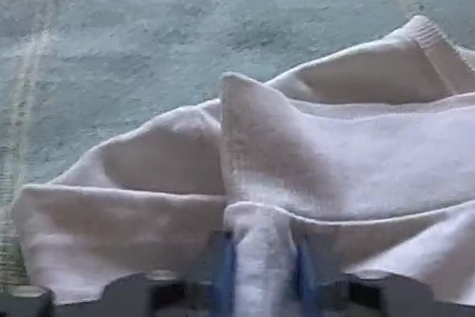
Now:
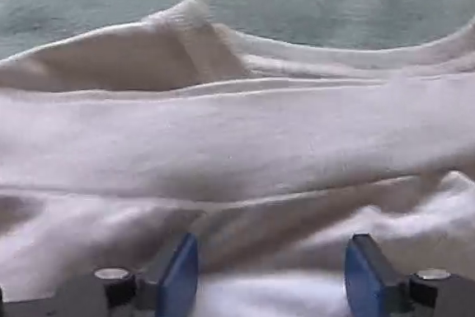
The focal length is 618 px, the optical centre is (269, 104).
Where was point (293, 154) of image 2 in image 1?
out of view
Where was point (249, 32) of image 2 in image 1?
[465, 46]
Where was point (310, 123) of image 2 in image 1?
out of view
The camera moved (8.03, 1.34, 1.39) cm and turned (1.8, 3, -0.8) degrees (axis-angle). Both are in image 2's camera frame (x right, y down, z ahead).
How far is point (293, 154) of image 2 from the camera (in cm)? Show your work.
Match in image 1: out of view, so can't triangulate
Depth ≈ 18.8 cm
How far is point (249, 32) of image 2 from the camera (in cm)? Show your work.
Match in image 1: (465, 46)
Lens distortion: too large to triangulate
Depth ≈ 25.1 cm
